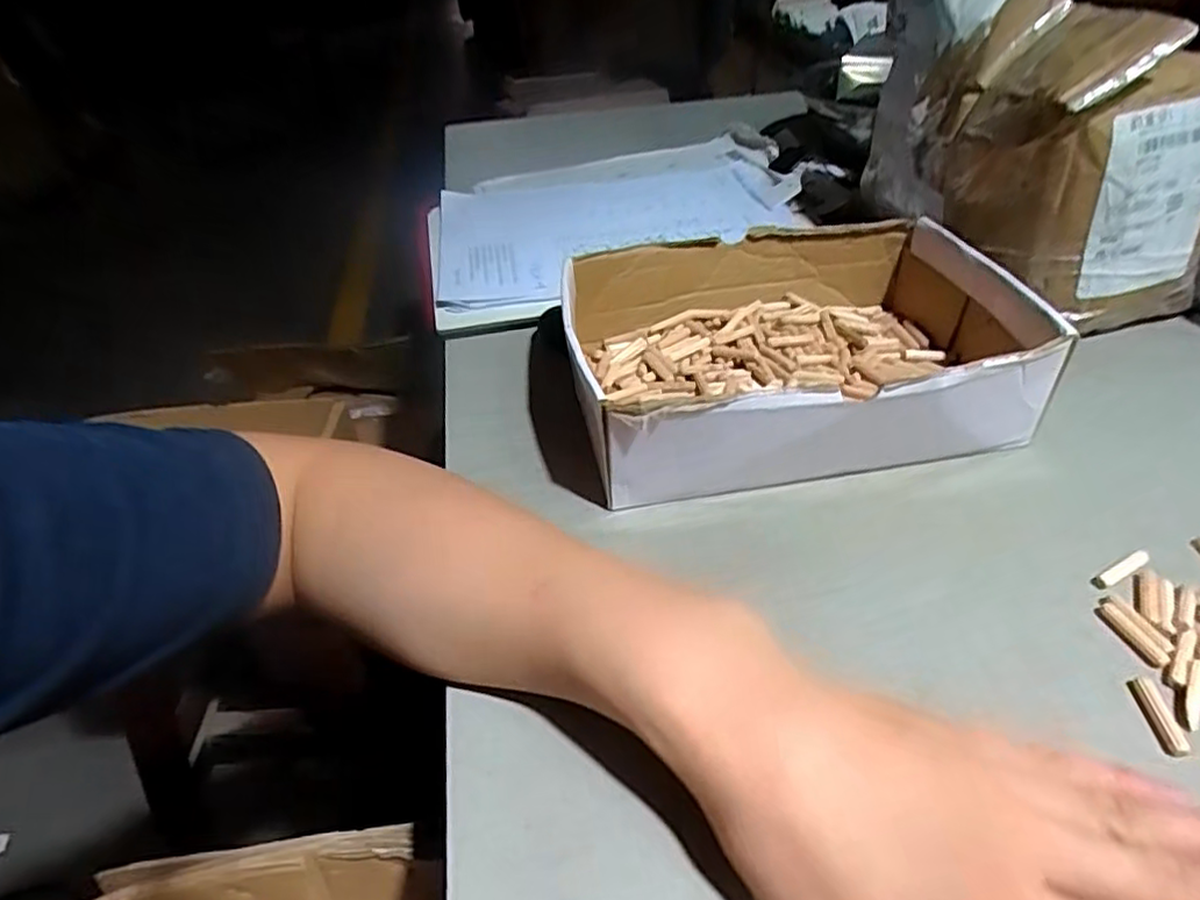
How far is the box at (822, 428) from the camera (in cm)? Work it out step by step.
Opposite edges: (578, 400), (1070, 323)
Real size ≈ 27.8 cm
Size in pixels = √((1070 - 578)² + (400 - 323)²) = 498 px
Focal length ≈ 700 px
Distance from the camera = focal length × real size / size in pixels = 700 × 27.8 / 498 = 39.1 cm
